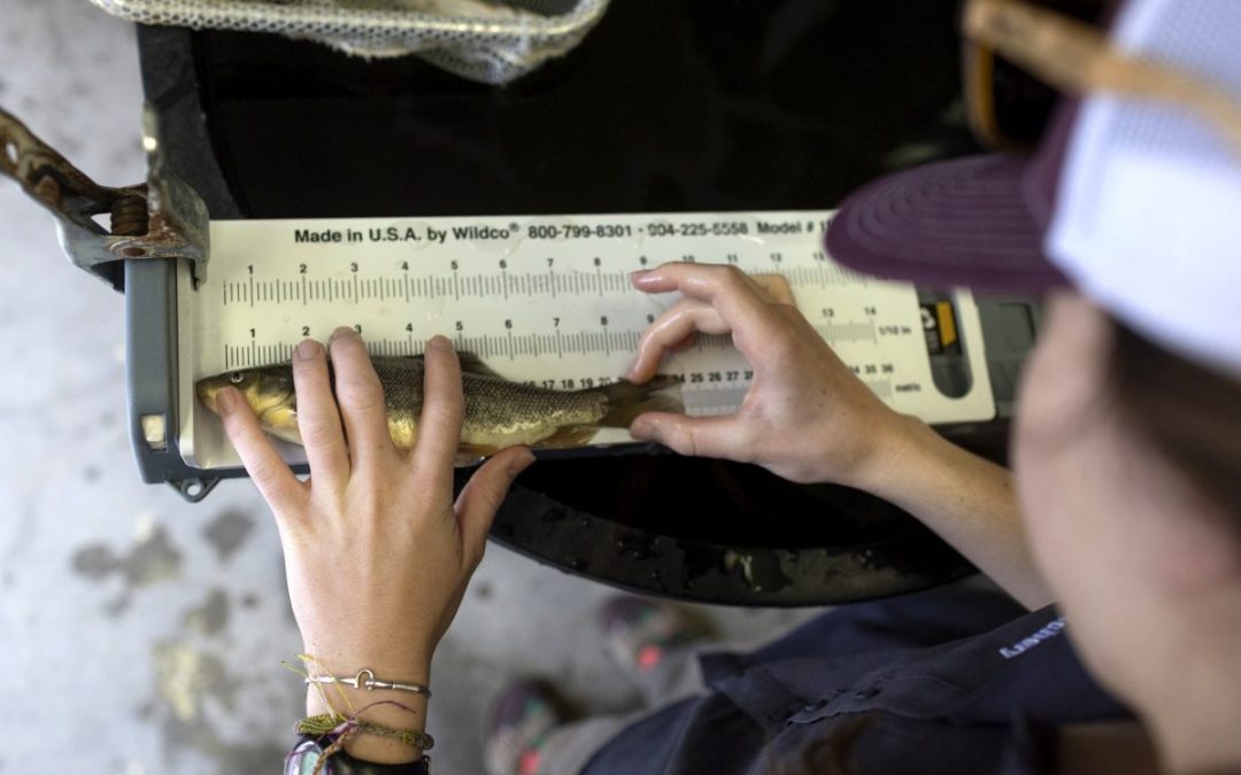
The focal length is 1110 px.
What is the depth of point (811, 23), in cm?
75.4
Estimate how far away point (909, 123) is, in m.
0.745
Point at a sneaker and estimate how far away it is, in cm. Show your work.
Location: (646, 632)
Endpoints: (602, 632), (708, 632)
Size in pixels = 708 - 602 = 106 px
Actual size ≈ 9.0 cm
Distance = focal length × actual size / size in pixels = 1110 × 9.0 / 106 = 94.2 cm
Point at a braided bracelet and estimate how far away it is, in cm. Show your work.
Location: (362, 728)
Endpoints: (298, 722), (434, 741)
Size in pixels = √((434 - 298)² + (741 - 722)²) = 137 px
Actual size ≈ 6.3 cm
Distance = focal length × actual size / size in pixels = 1110 × 6.3 / 137 = 51.0 cm
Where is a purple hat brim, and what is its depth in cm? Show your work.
Location: (947, 229)
Endpoints: (831, 223), (1043, 231)
Size in pixels = √((1043 - 831)² + (231 - 223)²) = 212 px
Actual size ≈ 7.4 cm
Distance = focal length × actual size / size in pixels = 1110 × 7.4 / 212 = 38.7 cm
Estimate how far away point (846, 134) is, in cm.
73.7
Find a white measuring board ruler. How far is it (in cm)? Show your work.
Location: (539, 304)
Endpoints: (179, 297), (973, 316)
Size in pixels = √((973 - 179)² + (316 - 297)²) = 794 px
Actual size ≈ 42.9 cm
Distance = focal length × actual size / size in pixels = 1110 × 42.9 / 794 = 60.0 cm
